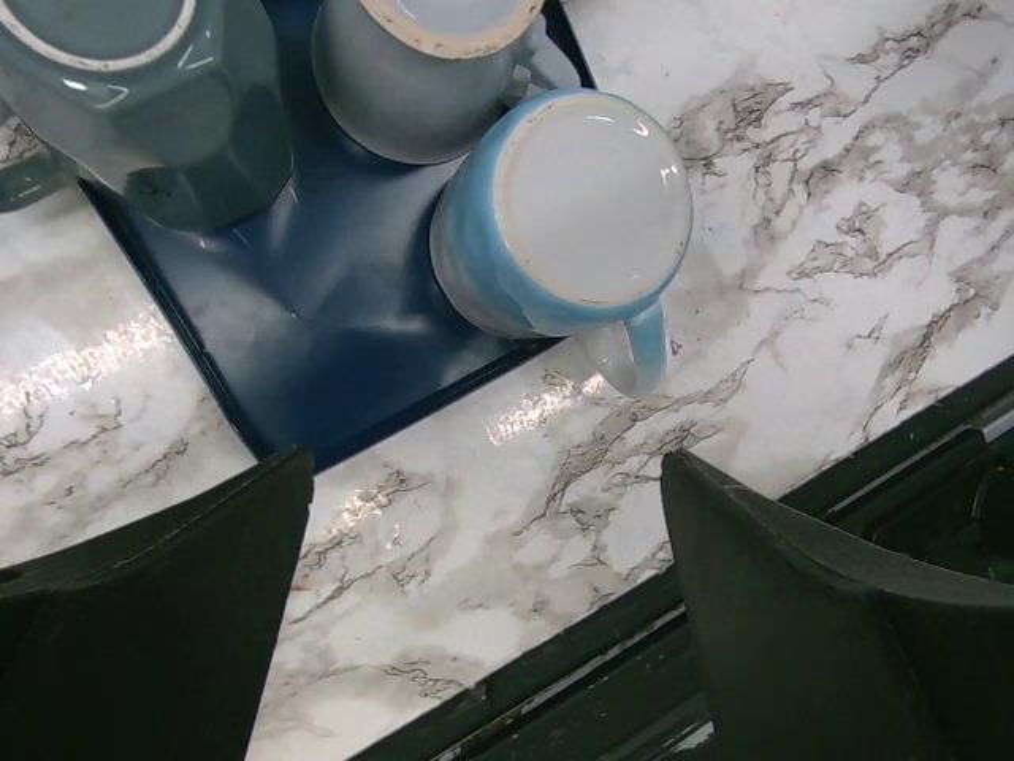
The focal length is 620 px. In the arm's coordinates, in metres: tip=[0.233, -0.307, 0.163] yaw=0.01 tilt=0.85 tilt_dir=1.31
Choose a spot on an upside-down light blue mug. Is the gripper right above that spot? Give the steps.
Upside-down light blue mug: pixel (579, 214)
Going straight down, the gripper lands at: (406, 408)
Offset right in the picture ≈ 0.046 m
Offset up in the picture ≈ 0.072 m
Picture right, in the arm's axes = (cos(yaw), sin(yaw)) = (cos(0.01), sin(0.01)) = (1.000, 0.010)
Picture up, in the arm's axes = (-sin(yaw), cos(yaw)) = (-0.010, 1.000)
Move = offset right · picture right + offset up · picture up = 0.046 · (1.000, 0.010) + 0.072 · (-0.010, 1.000) = (0.045, 0.072) m
Target = tip + move = (0.233, -0.307) + (0.045, 0.072) = (0.278, -0.235) m
Distance to move = √(0.045² + 0.072²) = 0.085 m
Lined up (within 0.02 m)? 0.085 ≥ 0.02, so no
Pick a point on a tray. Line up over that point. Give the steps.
Tray: pixel (319, 317)
Going straight down, the gripper lands at: (406, 408)
Offset right in the picture ≈ -0.038 m
Offset up in the picture ≈ 0.040 m
Picture right, in the arm's axes = (cos(yaw), sin(yaw)) = (cos(0.01), sin(0.01)) = (1.000, 0.010)
Picture up, in the arm's axes = (-sin(yaw), cos(yaw)) = (-0.010, 1.000)
Move = offset right · picture right + offset up · picture up = -0.038 · (1.000, 0.010) + 0.040 · (-0.010, 1.000) = (-0.038, 0.040) m
Target = tip + move = (0.233, -0.307) + (-0.038, 0.040) = (0.195, -0.267) m
Distance to move = √((-0.038)² + 0.040²) = 0.055 m
Lined up to begin with (within 0.02 m)? 0.055 ≥ 0.02, so no
